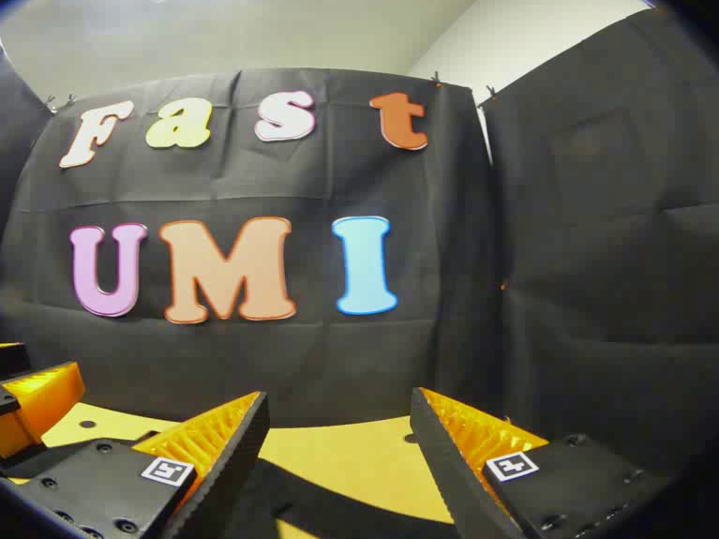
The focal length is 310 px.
the spot at (399,100) distance to camera - 103.2 cm
camera-to-table near (348,468) distance - 51.5 cm
lens-to-spot at (431,292) distance - 88.7 cm
